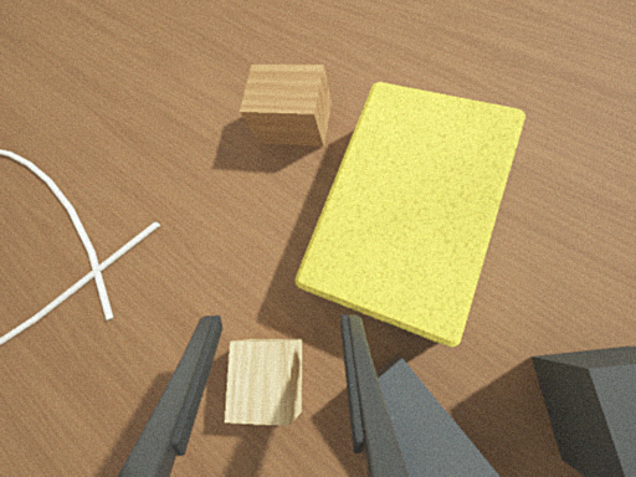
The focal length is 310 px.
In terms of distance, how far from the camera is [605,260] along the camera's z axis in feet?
0.444

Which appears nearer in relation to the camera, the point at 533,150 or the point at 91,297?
the point at 533,150

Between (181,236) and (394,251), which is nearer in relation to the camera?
(394,251)

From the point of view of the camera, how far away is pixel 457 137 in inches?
5.18

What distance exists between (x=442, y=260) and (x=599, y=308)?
74 mm

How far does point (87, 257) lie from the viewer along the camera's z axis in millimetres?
182

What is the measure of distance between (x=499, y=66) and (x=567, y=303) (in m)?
0.124

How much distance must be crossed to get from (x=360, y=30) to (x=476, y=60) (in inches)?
2.73

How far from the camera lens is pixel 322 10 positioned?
0.199m

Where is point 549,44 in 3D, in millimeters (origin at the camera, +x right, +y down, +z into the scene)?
(122, -102, 166)

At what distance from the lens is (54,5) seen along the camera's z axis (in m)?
0.249

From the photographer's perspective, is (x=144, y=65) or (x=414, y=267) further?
(x=144, y=65)

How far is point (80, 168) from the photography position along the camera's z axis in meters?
0.201

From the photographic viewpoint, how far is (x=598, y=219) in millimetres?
140

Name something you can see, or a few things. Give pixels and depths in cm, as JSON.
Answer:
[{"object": "sponge", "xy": [413, 210], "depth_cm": 12.7}, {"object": "block", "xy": [265, 381], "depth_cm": 12.8}, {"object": "cube", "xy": [593, 408], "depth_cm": 9.7}]

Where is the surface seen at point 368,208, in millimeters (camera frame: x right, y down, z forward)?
(21, -13, 130)

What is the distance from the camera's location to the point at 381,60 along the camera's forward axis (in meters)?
0.182

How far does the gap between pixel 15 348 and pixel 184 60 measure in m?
0.200
